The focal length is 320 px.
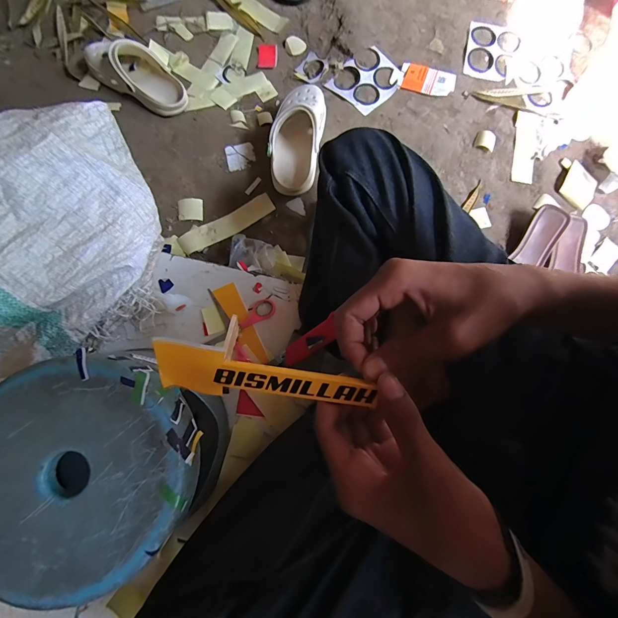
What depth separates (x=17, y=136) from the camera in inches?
14.55

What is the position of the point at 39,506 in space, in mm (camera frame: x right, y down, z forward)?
(-254, 187, 303)

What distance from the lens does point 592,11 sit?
73.9cm

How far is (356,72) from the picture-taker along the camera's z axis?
70.4 centimetres

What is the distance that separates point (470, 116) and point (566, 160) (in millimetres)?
219

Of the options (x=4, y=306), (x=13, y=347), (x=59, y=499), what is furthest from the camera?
(x=13, y=347)

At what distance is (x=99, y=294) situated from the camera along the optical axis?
416 mm

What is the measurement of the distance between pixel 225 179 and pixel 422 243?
1.464ft

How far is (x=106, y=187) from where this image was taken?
0.43m

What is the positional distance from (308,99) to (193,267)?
1.370 feet

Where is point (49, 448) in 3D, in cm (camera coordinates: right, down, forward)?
(-25.6, 13.8, 31.5)

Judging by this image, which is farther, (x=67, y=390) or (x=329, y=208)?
(x=329, y=208)

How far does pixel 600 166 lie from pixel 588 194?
6.7 centimetres

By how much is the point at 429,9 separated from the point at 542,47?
0.26m

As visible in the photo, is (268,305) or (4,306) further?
(268,305)

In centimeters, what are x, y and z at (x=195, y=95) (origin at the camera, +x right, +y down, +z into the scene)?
(-25.7, -48.6, 72.9)

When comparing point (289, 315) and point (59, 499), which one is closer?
point (59, 499)

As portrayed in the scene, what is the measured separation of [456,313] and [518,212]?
59.3cm

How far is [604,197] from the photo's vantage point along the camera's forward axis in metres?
0.66

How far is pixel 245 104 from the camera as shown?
29.02 inches

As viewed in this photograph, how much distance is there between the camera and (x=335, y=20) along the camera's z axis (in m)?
0.73

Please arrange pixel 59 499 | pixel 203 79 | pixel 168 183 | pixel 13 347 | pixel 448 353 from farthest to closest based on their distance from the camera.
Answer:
pixel 203 79, pixel 168 183, pixel 13 347, pixel 59 499, pixel 448 353

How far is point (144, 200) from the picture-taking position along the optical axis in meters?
0.47
